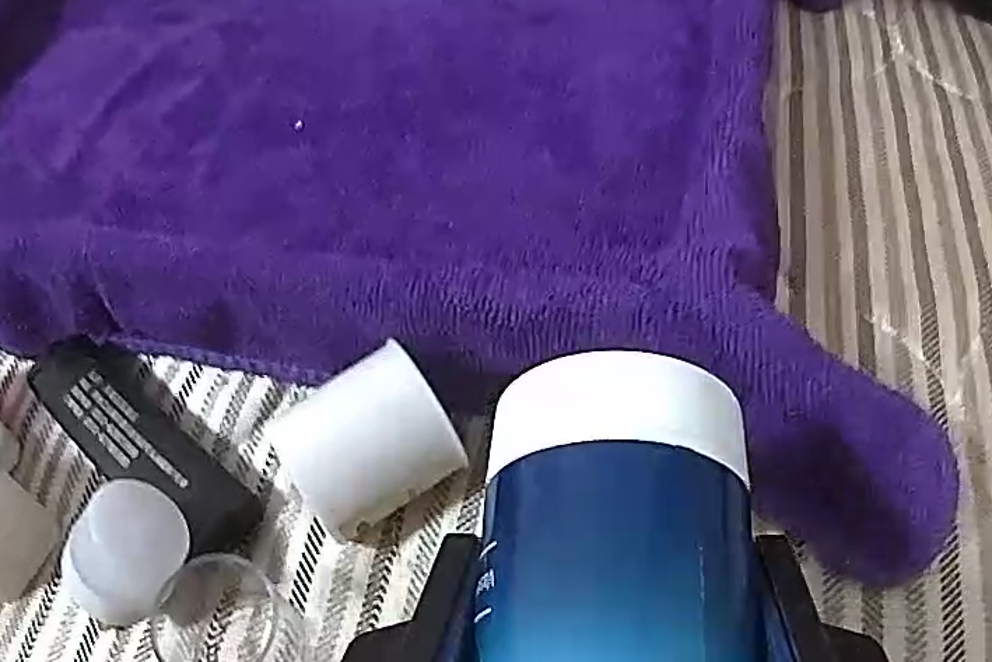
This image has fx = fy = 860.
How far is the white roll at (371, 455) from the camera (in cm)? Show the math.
Real size ≈ 2.7 cm
Edge pixels: (325, 383), (403, 503)
Size in the image = √((403 − 325)² + (503 − 383)²) = 143 px
Depth = focal length × real size ÷ size in the image = 860 × 2.7 ÷ 143 = 16.2 cm
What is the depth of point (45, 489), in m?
0.175
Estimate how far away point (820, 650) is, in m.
0.088
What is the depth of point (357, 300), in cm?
16.2
